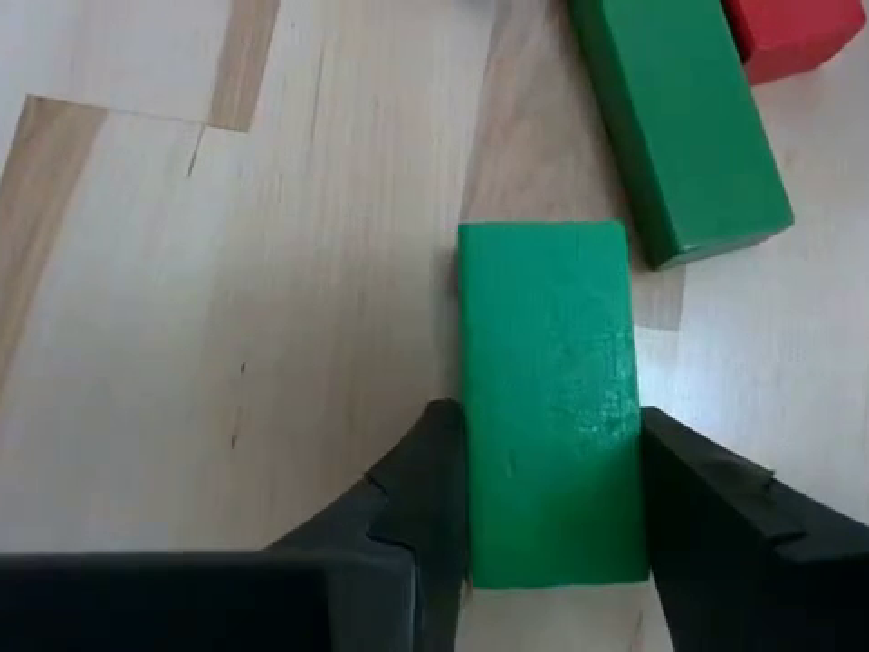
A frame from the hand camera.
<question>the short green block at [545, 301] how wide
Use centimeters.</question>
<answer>Roughly 2.6 cm</answer>
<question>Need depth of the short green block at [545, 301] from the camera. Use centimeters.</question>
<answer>Roughly 8.6 cm</answer>
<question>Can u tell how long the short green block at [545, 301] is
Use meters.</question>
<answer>Roughly 0.053 m</answer>
